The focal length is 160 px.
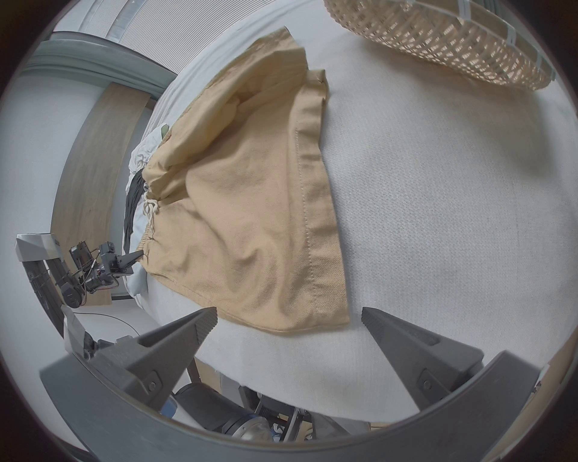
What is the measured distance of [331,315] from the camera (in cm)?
9.7

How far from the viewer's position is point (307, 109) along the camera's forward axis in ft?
0.376

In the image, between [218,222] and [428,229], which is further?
[218,222]

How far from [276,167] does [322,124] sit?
5.7 centimetres

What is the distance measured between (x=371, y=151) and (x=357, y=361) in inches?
6.17

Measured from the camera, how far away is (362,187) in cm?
10.1

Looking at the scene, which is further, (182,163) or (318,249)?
(182,163)

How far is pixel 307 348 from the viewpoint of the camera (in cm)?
11.1

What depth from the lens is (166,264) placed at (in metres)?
0.238

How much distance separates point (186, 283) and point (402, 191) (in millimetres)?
286

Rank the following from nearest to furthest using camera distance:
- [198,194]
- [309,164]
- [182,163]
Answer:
[309,164]
[198,194]
[182,163]

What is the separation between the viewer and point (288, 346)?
0.120 metres

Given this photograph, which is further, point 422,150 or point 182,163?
point 182,163

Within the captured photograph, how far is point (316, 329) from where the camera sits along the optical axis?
11.0cm

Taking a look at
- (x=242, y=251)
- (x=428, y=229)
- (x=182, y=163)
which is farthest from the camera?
(x=182, y=163)

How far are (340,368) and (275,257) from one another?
107 millimetres

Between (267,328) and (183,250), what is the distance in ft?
0.610

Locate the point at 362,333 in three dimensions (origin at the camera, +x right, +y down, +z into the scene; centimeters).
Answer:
(5.3, 7.3, 9.3)

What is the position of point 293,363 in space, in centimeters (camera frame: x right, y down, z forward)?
(0.5, 12.0, 11.6)

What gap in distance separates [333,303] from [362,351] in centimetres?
4.7

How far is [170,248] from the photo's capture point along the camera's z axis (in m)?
0.240

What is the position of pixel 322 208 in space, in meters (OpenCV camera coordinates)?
(0.024, -0.016, 0.107)

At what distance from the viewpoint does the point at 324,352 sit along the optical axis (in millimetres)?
104
